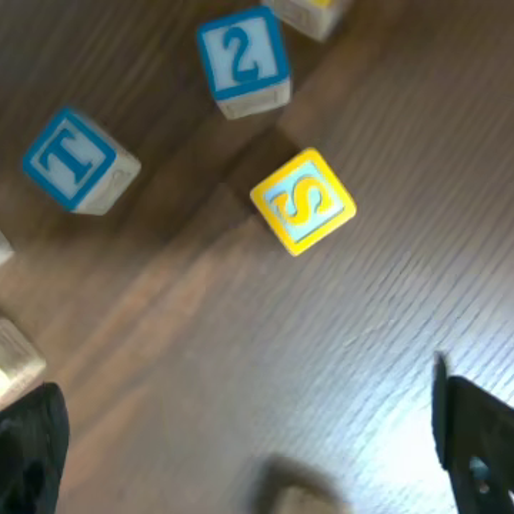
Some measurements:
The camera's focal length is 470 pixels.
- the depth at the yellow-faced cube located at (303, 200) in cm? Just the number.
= 17.3
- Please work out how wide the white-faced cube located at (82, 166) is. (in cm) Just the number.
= 3.9
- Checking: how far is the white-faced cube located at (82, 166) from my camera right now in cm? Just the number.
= 18.0
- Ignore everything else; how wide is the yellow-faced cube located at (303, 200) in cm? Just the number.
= 3.0
